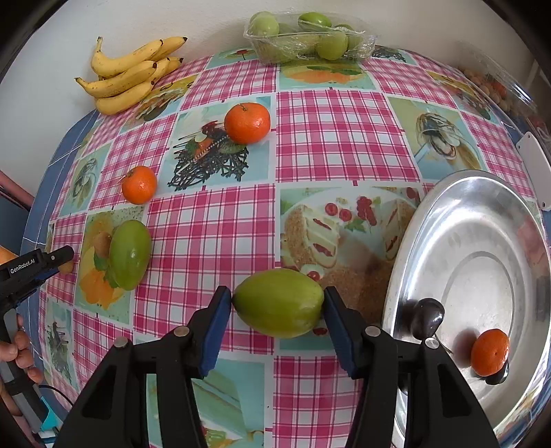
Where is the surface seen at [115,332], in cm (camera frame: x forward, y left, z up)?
(14.3, 15.0, -9.0)

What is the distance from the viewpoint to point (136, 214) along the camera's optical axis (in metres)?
0.178

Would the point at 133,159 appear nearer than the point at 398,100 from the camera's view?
No

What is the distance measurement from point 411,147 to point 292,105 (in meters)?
0.126

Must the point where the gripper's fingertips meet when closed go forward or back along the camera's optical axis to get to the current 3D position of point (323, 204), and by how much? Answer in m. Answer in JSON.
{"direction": "forward", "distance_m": 0.021}

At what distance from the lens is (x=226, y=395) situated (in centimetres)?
11.7

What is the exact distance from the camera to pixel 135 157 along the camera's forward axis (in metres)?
0.206

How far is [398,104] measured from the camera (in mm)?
172

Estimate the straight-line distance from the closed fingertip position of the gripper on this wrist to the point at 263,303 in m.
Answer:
0.027

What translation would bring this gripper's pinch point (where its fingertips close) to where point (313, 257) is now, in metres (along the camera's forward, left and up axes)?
(0.011, -0.026, 0.023)

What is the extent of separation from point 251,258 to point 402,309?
4.28 inches

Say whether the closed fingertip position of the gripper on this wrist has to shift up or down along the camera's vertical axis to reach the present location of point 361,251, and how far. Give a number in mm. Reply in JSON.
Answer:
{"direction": "up", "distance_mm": 27}

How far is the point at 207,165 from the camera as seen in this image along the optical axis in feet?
0.589

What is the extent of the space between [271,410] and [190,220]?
158 mm

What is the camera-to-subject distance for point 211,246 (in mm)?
154

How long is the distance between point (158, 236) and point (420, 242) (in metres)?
0.202

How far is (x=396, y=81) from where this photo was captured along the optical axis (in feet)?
0.610

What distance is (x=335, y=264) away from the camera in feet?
0.448

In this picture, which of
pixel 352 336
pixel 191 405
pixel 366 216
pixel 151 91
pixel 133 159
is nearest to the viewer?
pixel 191 405

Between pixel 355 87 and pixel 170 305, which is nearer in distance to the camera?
pixel 170 305

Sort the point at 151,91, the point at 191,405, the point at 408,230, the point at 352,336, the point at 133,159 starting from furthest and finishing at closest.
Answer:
1. the point at 151,91
2. the point at 133,159
3. the point at 408,230
4. the point at 352,336
5. the point at 191,405

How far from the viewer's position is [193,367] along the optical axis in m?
0.060

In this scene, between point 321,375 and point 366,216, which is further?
point 366,216

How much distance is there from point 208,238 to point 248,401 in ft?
0.411

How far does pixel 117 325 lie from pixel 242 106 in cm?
22.6

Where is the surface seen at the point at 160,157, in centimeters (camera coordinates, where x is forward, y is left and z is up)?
(19.6, 12.4, 8.7)

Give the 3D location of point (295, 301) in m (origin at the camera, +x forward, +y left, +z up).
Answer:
(0.100, -0.011, -0.032)
